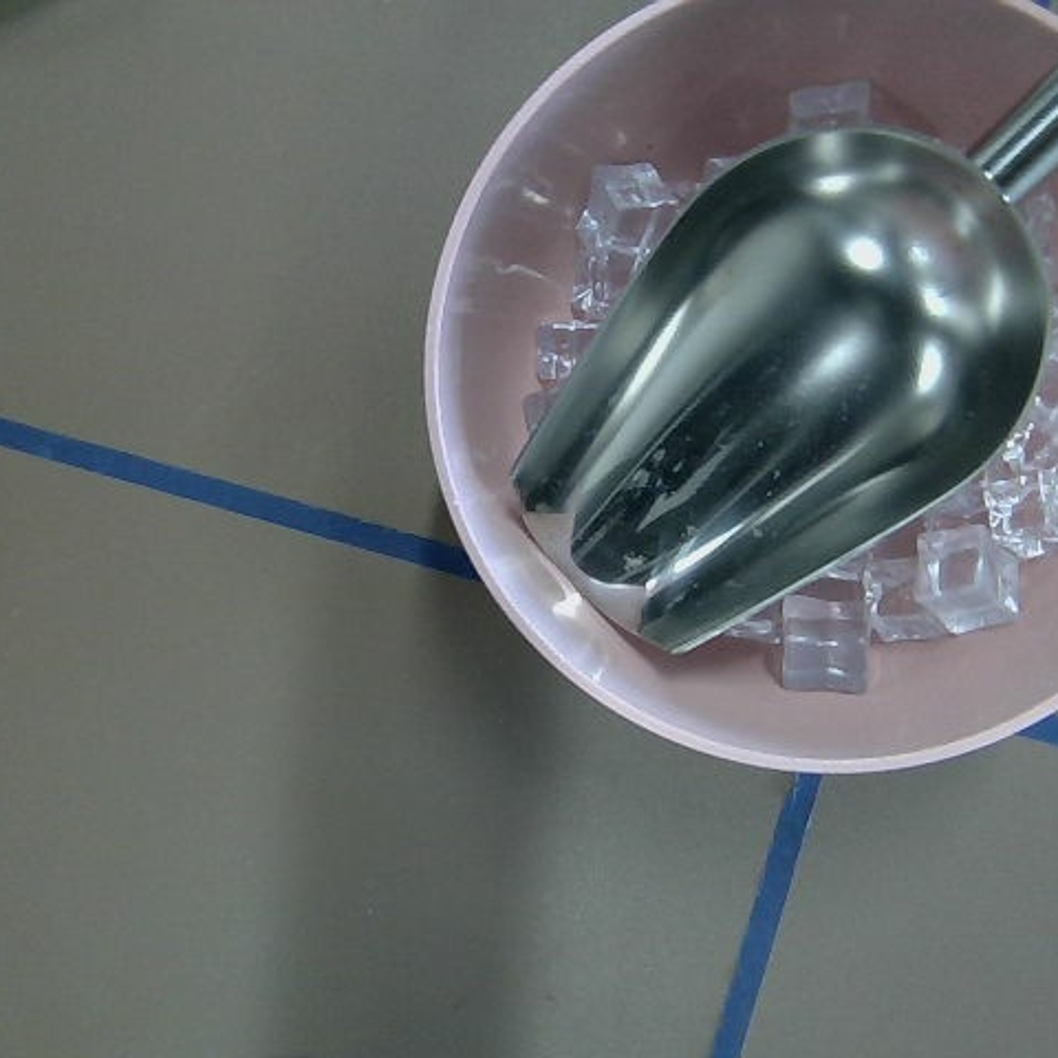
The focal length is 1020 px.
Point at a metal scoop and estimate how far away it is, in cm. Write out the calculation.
Location: (818, 358)
Edge pixels: (723, 175), (1034, 387)
Span in pixels = sqrt((1034 - 723)**2 + (387 - 175)**2) = 376 px
True span ~ 9.1 cm
Distance from the camera = focal length * true span / span in pixels = 1020 * 9.1 / 376 = 24.7 cm
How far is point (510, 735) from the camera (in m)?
0.355
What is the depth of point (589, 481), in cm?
28.3
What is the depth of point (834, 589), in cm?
30.0
